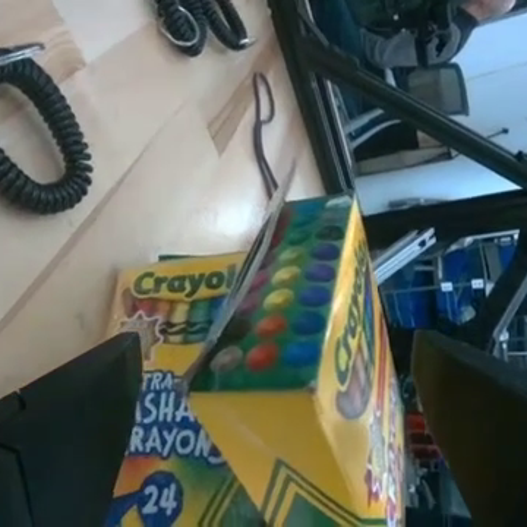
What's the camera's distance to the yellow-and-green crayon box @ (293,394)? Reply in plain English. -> Somewhere near 8.7 cm.
